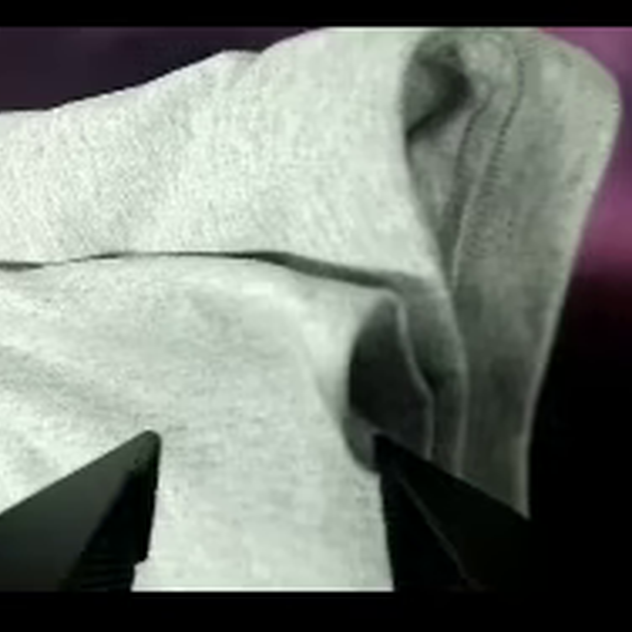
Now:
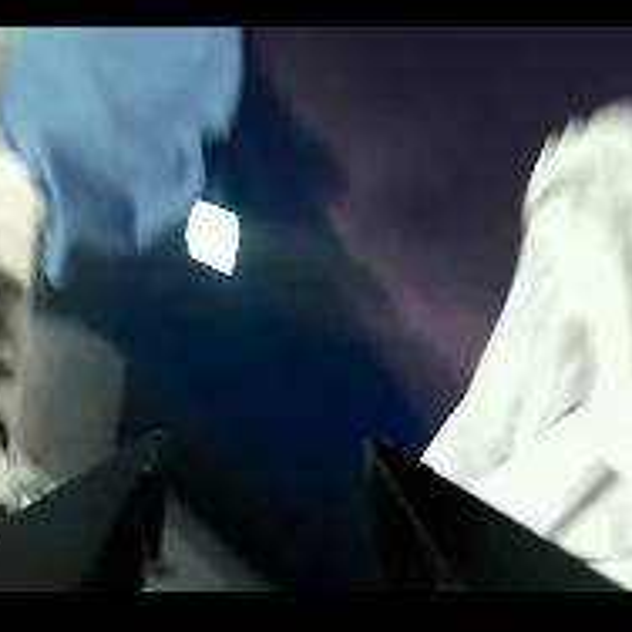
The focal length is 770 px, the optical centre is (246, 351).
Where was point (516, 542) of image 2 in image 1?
on the gripper
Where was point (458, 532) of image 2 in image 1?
on the gripper
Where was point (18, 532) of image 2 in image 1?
on the gripper
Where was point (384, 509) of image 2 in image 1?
on the gripper
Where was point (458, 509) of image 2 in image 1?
on the gripper
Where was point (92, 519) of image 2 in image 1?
on the gripper
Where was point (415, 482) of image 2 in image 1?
on the gripper
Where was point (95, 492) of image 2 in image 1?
on the gripper
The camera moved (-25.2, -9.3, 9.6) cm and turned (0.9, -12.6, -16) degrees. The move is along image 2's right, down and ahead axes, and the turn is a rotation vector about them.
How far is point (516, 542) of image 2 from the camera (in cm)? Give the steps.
In image 1: it moves with the camera, so can't triangulate
Depth by eye ≈ 10.9 cm
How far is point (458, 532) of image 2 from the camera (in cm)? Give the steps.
In image 1: it moves with the camera, so can't triangulate
Depth by eye ≈ 11.2 cm
